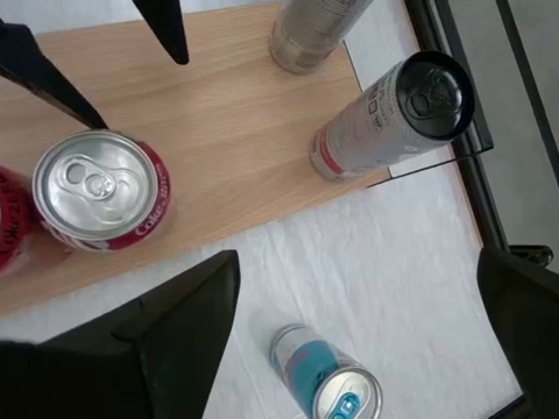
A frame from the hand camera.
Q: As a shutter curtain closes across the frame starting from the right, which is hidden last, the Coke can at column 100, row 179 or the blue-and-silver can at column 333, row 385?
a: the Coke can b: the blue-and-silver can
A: a
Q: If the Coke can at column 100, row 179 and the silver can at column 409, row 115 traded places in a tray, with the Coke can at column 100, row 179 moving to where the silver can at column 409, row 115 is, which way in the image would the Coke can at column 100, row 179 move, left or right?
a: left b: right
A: b
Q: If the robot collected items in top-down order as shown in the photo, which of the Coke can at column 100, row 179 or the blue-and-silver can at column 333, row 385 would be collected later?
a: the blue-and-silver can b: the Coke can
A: a
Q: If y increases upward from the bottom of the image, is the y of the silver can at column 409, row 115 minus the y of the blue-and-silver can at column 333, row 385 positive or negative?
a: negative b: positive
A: b
